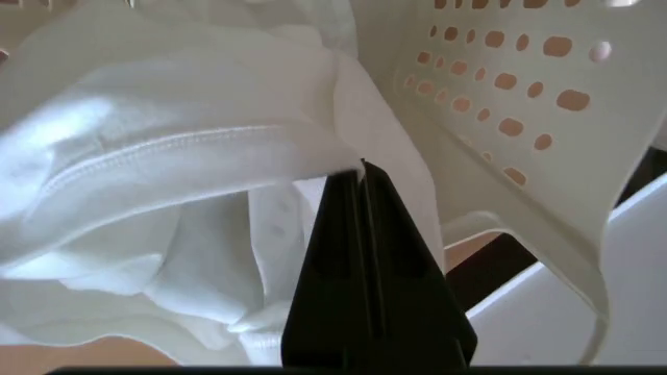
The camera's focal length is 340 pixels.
Give me the difference in range between the spot at pixel x=436, y=73 and the spot at pixel x=592, y=268, the first being farther. (in cm) Leave out the unit.
=> 16.6
Say which is nearer to the lens: the spot at pixel x=637, y=140 or the spot at pixel x=148, y=284.
=> spot at pixel x=148, y=284
Need the farther of the spot at pixel x=640, y=330 and the spot at pixel x=205, y=299 from the camera.
=> spot at pixel x=640, y=330
50 cm — is the spot at pixel x=593, y=265 closer than that to the camera?
=> Yes
The spot at pixel x=637, y=140 and the spot at pixel x=148, y=284: distance? (in cm) Leave out the unit.
=> 30.9
